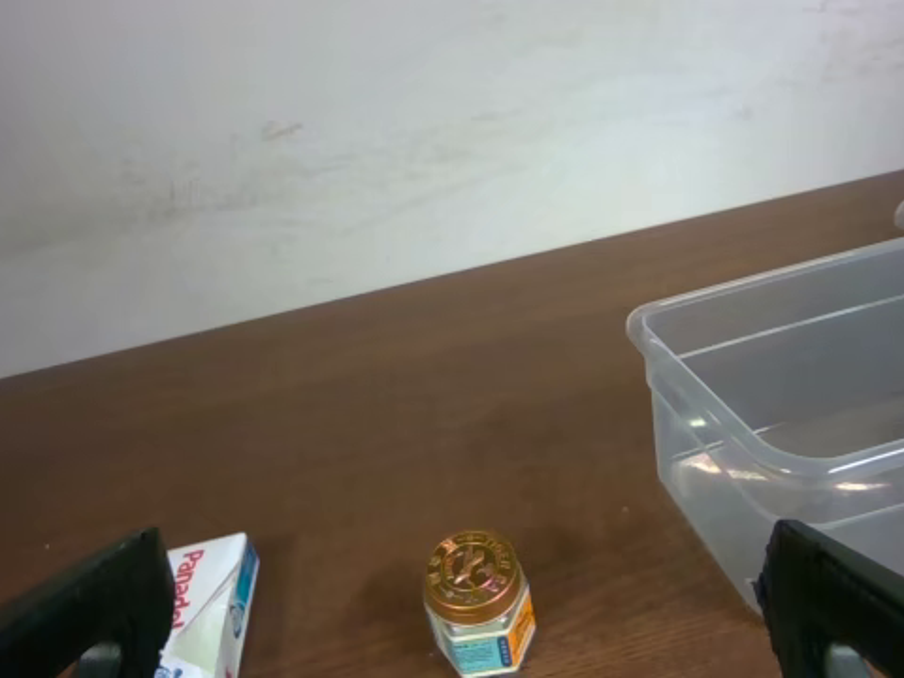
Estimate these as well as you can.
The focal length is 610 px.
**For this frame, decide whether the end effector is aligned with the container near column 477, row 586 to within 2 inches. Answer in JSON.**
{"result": false}

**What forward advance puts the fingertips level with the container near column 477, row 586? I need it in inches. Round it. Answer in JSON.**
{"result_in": 4}

